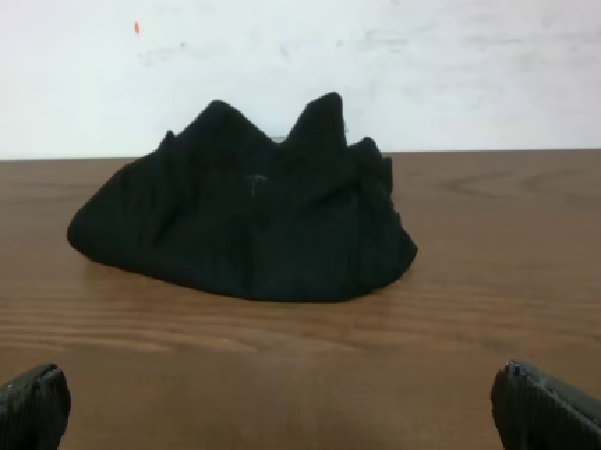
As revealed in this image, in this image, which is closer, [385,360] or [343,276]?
[385,360]

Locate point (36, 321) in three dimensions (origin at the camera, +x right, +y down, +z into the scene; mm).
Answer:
(-209, 76, 347)

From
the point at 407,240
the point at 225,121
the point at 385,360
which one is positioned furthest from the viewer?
the point at 225,121

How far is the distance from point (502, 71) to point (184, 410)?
534mm

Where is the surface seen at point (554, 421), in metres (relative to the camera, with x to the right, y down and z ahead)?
(0.042, 0.033, 0.076)

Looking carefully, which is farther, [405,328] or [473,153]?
[473,153]

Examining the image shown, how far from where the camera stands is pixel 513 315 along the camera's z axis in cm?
35.1

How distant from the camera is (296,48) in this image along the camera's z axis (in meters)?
0.553

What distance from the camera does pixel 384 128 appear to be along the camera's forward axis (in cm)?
60.9

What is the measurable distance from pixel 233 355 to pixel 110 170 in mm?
372

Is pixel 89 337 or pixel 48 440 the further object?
pixel 89 337

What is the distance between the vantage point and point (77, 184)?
554 millimetres

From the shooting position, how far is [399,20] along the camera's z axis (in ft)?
1.767

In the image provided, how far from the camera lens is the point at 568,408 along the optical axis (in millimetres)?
75

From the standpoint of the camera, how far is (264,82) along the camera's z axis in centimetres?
57.4

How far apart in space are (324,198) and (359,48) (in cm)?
23.9

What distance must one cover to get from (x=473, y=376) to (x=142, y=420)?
0.214 m

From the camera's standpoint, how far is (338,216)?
394mm

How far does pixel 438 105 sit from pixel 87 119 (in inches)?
18.30

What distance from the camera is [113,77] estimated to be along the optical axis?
22.32 inches

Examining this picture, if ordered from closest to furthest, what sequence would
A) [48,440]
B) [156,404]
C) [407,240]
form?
[48,440]
[156,404]
[407,240]

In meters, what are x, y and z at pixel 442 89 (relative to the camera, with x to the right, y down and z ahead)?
(0.180, -0.172, 0.583)

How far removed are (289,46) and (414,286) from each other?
1.103 feet
